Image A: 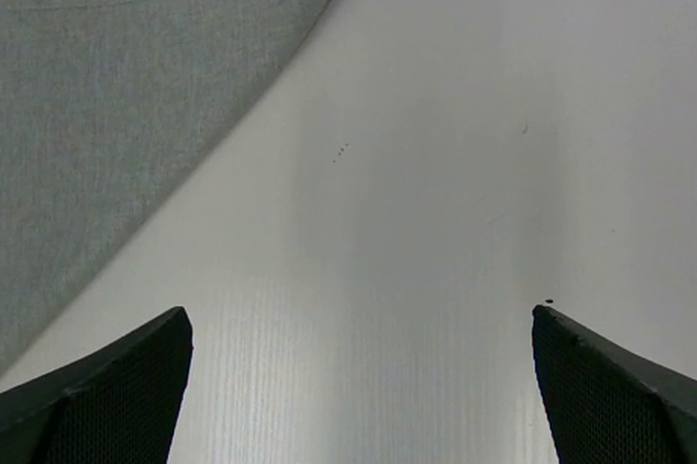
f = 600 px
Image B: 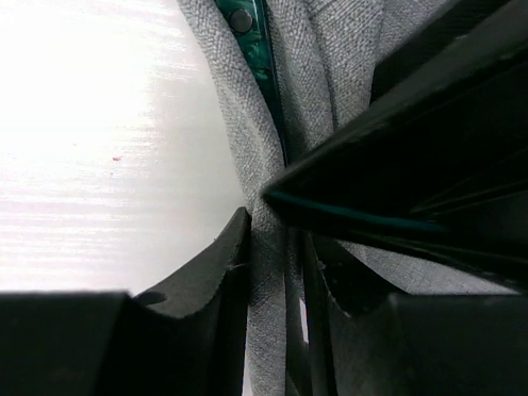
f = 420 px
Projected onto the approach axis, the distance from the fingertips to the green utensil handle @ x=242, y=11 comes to 3.3 centimeters.
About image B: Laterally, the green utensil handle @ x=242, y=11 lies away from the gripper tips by 0.9 centimeters left.
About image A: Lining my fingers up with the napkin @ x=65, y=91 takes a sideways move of 19.5 centimeters left.
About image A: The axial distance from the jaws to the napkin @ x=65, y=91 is 24.4 centimeters.
